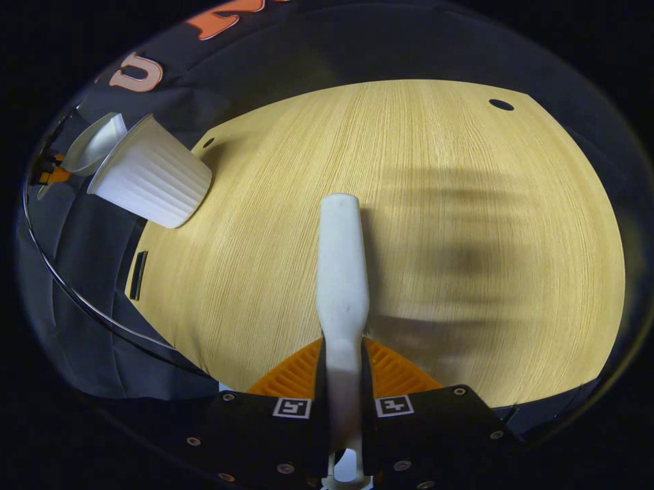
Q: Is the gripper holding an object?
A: Yes, it is.
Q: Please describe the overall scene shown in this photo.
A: A gripper with orange fingers holds a pale, elongated object over a light wood-grain tabletop. A white ribbed container stands toward the left edge of the table, with another pale item and some orange parts beyond it. The surroundings are dark, with large orange and pale lettering visible near the top left.
Q: Estimate how far from the lens point <464, 390> is. [inches] Round it. Return JSON.
A: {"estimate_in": 2}
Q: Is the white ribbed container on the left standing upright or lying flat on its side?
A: The white ribbed container appears to be standing upright.
Q: Tell me which of the point at <341, 272> and point <463, 209> sits nearer to the lens. Return JSON.
A: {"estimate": "point at <341, 272>"}
